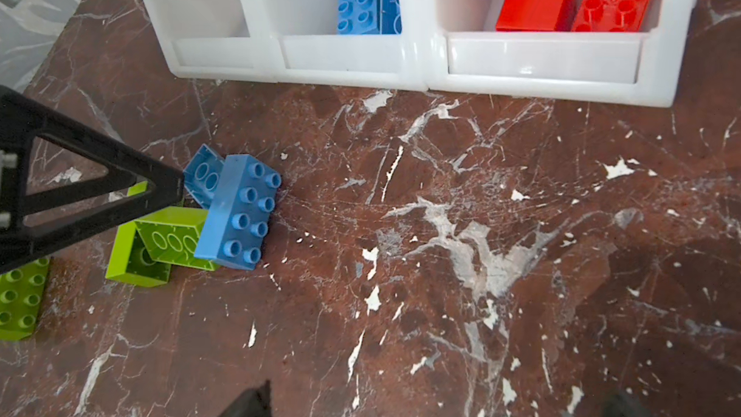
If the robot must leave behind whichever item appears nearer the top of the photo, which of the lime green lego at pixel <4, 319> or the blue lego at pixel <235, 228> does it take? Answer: The lime green lego.
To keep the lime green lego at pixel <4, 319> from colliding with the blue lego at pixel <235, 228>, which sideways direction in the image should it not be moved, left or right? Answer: Right.
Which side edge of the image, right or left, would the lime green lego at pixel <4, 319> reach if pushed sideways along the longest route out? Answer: Right.
